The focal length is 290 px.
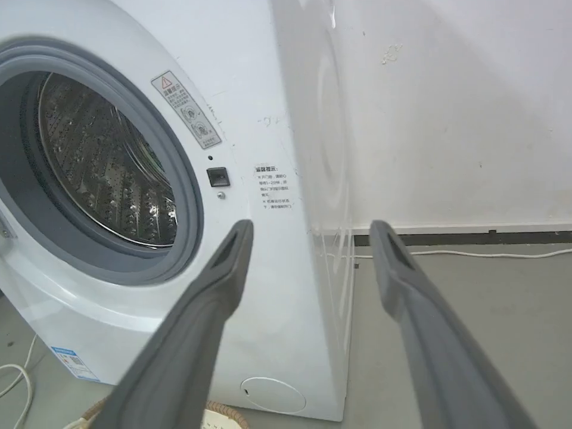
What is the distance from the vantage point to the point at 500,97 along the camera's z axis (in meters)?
0.639

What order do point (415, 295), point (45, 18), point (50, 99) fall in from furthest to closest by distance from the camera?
point (50, 99)
point (45, 18)
point (415, 295)

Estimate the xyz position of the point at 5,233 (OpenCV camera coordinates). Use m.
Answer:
(-0.455, 0.031, 0.479)

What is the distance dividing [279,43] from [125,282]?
1.376 ft

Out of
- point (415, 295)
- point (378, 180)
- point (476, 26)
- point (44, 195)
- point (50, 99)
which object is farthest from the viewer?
point (378, 180)

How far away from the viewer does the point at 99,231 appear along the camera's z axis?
53.7 centimetres

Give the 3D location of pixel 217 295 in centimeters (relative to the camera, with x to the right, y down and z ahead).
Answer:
(-1.8, 2.2, 8.0)

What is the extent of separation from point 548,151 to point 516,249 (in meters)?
0.277

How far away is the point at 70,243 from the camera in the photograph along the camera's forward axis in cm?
48.5

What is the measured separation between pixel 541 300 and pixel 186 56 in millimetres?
845

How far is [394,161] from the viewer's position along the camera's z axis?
77.5 cm

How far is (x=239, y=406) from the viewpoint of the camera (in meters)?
0.549

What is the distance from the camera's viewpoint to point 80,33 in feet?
0.934

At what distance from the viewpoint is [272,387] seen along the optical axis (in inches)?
18.95

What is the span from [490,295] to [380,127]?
1.636ft

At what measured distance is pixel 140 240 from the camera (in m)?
0.551

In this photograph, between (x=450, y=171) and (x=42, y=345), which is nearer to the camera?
(x=450, y=171)

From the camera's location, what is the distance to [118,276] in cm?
46.3

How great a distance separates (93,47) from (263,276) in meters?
0.296

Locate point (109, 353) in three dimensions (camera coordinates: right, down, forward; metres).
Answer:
(-0.336, 0.263, 0.563)

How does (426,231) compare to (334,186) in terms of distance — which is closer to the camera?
(334,186)

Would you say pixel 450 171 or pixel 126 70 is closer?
pixel 126 70

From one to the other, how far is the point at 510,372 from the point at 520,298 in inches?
8.30
